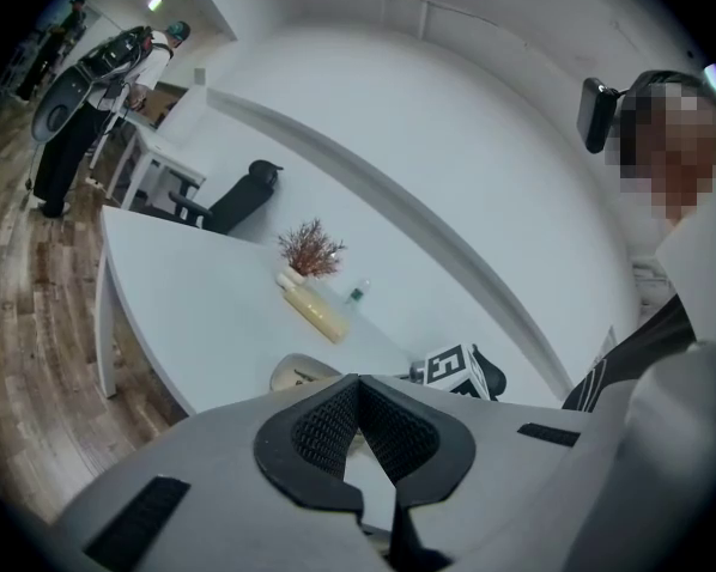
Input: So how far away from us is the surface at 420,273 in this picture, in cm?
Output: The depth is 107.3 cm.
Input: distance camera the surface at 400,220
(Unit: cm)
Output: Roughly 106.4 cm from the viewpoint.
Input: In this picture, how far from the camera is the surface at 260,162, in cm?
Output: Depth: 101.2 cm.
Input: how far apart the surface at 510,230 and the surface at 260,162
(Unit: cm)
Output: I'd say 166.4 cm.
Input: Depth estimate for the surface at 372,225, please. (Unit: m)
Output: 1.076 m or so.
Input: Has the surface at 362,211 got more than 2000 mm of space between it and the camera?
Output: no
